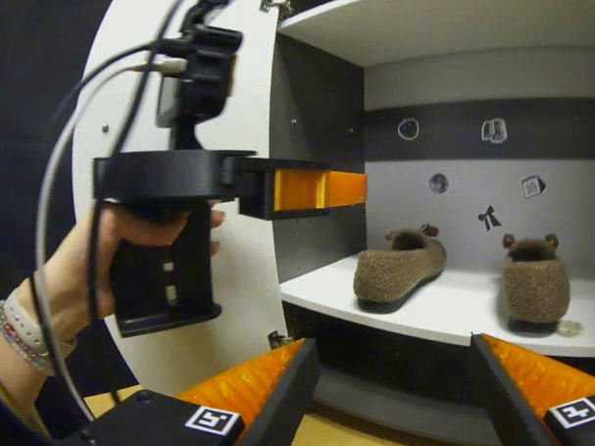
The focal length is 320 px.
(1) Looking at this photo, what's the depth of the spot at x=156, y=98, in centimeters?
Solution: 29.7
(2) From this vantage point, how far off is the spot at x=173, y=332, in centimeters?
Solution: 33.4
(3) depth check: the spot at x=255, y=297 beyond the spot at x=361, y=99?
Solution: no
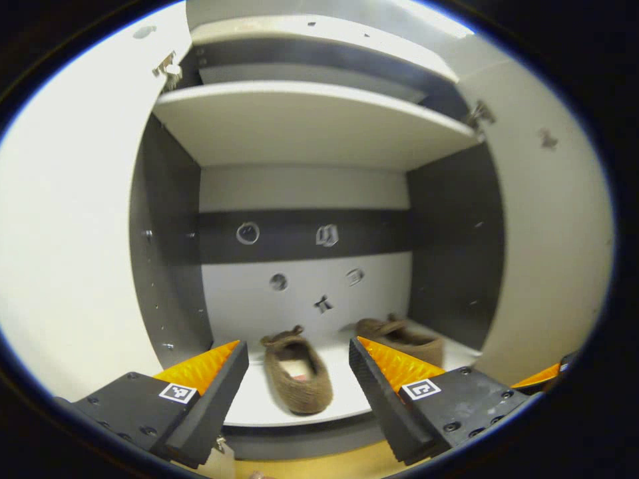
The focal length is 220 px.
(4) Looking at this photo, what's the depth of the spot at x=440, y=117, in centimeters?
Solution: 24.3
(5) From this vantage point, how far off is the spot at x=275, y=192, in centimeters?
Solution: 42.2
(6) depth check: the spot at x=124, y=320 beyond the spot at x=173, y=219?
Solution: no
